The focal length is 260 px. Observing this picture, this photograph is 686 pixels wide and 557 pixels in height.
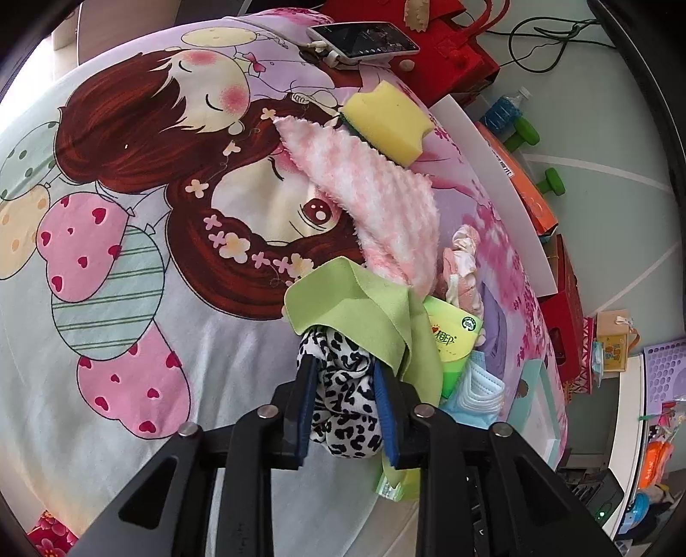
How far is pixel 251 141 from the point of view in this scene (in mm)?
147

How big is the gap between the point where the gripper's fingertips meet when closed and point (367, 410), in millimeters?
29

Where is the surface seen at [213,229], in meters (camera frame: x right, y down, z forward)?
(-0.071, -0.036, 0.130)

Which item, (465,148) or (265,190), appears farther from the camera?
(465,148)

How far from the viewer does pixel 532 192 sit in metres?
0.337

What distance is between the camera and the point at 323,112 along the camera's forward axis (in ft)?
0.602

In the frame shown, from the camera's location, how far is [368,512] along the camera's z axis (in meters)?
0.144

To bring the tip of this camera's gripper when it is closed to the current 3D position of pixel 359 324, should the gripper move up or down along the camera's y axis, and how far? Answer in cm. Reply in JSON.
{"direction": "up", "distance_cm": 2.2}

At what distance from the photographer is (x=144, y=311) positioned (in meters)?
0.104

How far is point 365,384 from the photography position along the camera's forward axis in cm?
11.2

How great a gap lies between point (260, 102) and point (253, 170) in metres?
0.062

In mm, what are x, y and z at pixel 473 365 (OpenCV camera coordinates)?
(92, 49, 163)

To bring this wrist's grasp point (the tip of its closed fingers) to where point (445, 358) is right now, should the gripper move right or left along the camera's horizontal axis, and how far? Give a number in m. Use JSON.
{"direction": "right", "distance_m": 0.066}

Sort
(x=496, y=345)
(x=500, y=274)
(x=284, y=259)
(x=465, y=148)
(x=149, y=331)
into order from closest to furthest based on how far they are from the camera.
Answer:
(x=149, y=331) → (x=284, y=259) → (x=496, y=345) → (x=500, y=274) → (x=465, y=148)

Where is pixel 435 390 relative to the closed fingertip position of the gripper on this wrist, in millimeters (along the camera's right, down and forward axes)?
(52, 18, 2)

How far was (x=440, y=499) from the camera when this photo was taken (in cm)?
4.3

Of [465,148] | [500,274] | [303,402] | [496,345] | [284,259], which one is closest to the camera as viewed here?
[303,402]

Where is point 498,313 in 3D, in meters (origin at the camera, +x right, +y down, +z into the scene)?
(0.167, 0.020, 0.245)

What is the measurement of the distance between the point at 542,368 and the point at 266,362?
39.5cm

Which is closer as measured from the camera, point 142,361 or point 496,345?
point 142,361

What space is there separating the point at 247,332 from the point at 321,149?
126mm

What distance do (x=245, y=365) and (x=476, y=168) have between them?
42.3cm

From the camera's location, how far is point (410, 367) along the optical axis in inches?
5.07

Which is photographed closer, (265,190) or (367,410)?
(367,410)

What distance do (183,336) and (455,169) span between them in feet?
1.119

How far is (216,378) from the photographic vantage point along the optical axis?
117mm

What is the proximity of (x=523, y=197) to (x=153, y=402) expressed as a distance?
0.518 m
